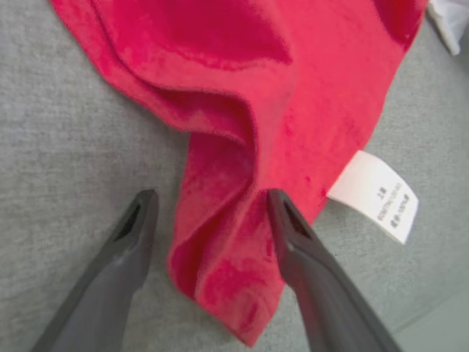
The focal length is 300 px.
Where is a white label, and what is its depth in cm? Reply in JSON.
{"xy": [373, 197], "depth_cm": 10.8}
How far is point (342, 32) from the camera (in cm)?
13.2
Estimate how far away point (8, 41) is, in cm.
7.1
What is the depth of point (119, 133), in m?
0.084
